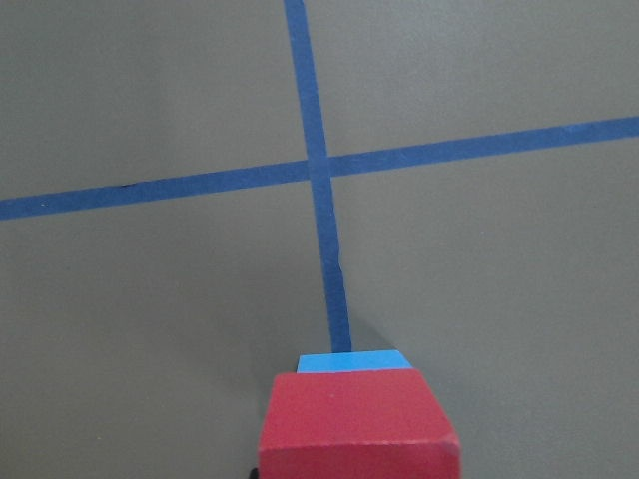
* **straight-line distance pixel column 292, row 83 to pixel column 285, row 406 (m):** 0.156
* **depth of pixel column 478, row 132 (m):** 0.227
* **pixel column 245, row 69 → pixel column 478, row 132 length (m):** 0.119
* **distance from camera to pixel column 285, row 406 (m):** 0.139
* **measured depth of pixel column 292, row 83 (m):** 0.228
